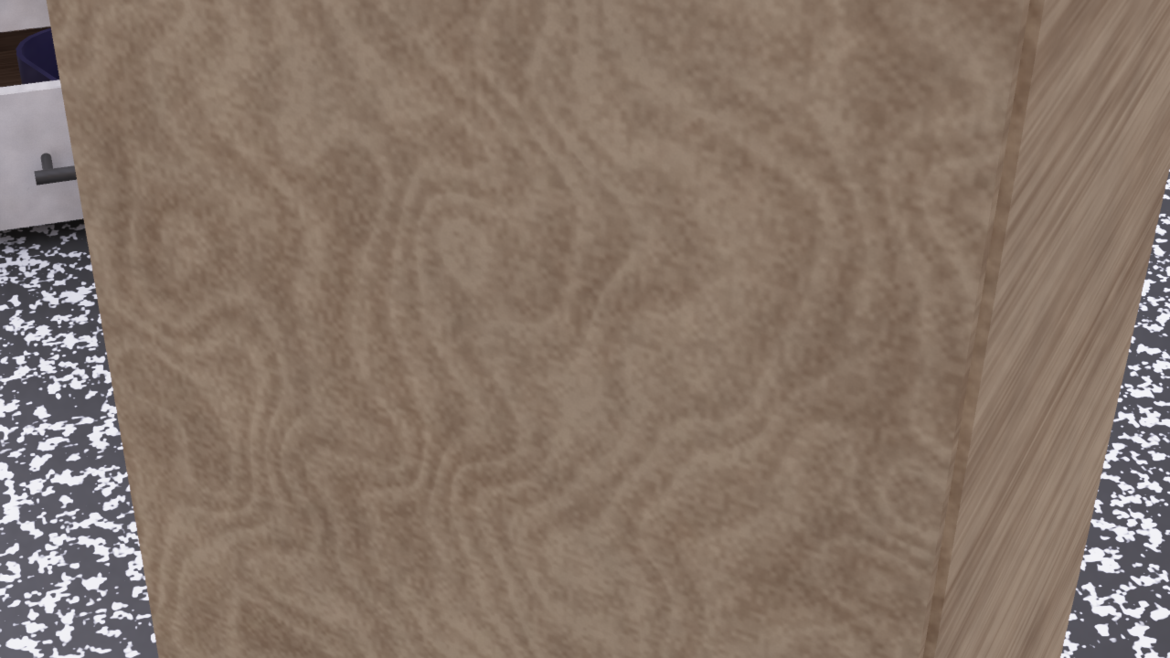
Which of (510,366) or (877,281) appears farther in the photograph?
(510,366)

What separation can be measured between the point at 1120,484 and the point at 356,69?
819 mm

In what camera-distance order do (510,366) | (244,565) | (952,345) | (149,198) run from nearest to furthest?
(952,345)
(510,366)
(149,198)
(244,565)

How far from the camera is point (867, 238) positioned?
49.0cm

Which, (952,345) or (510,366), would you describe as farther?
(510,366)

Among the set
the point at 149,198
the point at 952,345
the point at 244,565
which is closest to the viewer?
the point at 952,345

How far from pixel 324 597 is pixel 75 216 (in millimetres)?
839

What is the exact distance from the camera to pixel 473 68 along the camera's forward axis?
52.5 centimetres

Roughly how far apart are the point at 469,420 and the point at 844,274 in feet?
0.509

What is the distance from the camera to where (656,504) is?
1.900 ft

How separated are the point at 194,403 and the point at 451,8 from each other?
21.6cm

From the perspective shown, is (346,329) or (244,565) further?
(244,565)

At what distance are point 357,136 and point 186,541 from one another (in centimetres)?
22.6

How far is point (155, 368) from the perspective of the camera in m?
0.666

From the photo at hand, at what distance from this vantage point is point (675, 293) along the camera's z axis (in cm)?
53.2

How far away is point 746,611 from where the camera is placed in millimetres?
585

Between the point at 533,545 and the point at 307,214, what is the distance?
0.441 ft

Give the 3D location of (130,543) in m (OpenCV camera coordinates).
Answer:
(-0.289, 0.136, 1.163)

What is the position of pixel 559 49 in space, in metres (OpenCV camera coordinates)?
(-0.007, -0.077, 0.507)

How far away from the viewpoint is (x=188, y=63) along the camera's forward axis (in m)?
0.578

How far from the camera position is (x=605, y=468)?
0.582 metres

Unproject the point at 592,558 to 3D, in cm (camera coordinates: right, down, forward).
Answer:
(0.3, 7.6, 60.6)

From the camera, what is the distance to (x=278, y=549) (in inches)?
27.04
